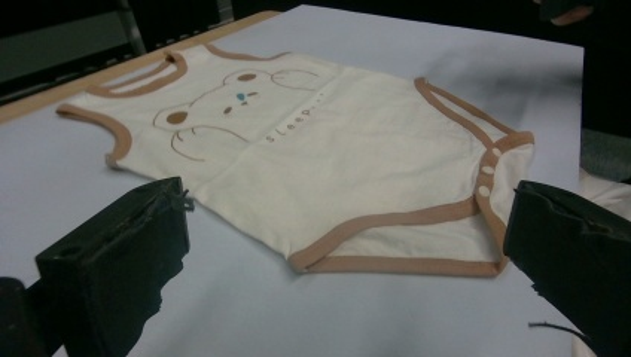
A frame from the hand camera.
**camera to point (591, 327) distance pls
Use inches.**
2.5

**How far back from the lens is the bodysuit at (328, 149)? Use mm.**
283

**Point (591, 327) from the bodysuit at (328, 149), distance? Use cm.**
23.0

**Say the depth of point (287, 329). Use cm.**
16.7

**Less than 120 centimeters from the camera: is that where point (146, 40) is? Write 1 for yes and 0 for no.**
0

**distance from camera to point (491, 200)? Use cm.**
23.2

